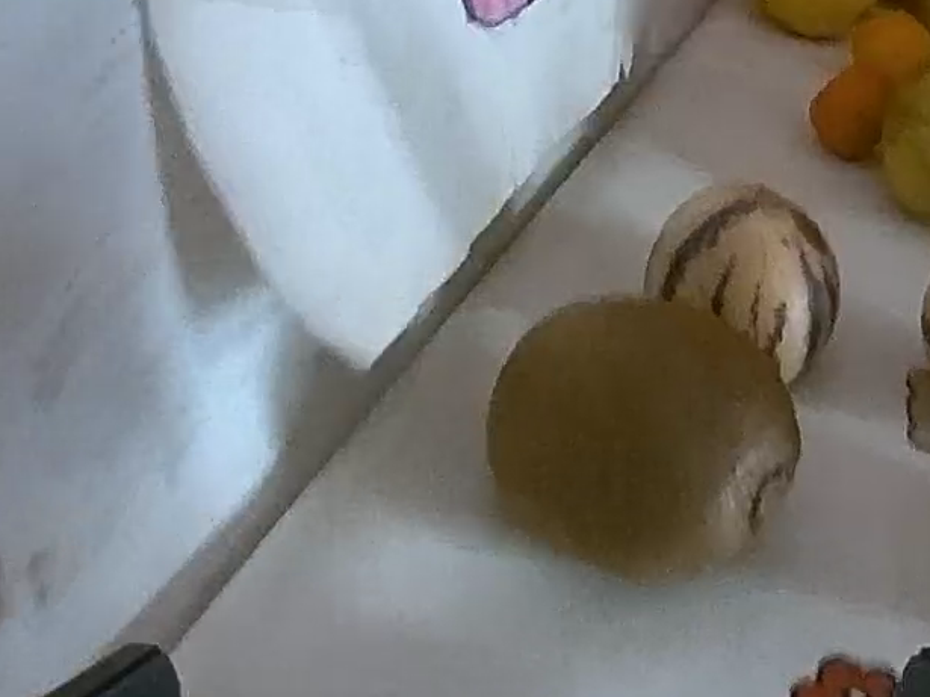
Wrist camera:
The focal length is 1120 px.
Starting at the middle of the photo, does the path to the brown kiwi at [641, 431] head away from or towards the right border?
Towards
With col = int(2 * x / width), which index would the brown kiwi get, column 1 or column 0?
Column 1
